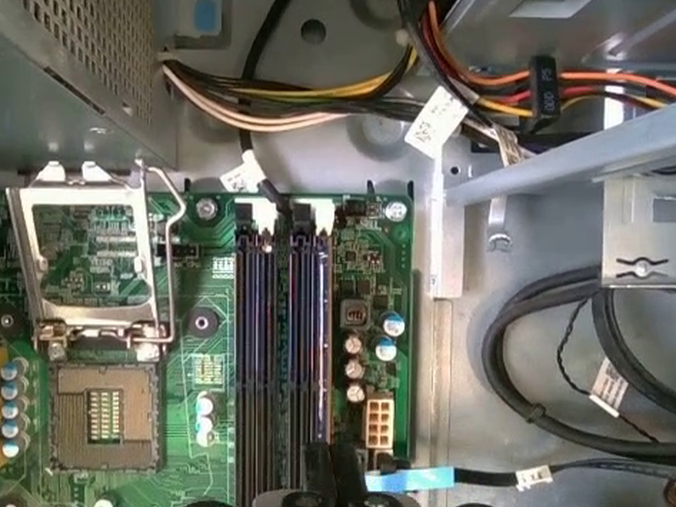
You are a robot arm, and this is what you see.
Query: Camera-to-glossy green motherboard range? Measure in cm.
Result: 21.6
Query: Could you work out the distance between the square metal processor socket located at [97, 416] and the glossy green motherboard located at [205, 324]? Measure in cm.
Result: 5.5
Query: need width of the square metal processor socket
Measure in cm.
Result: 3.9
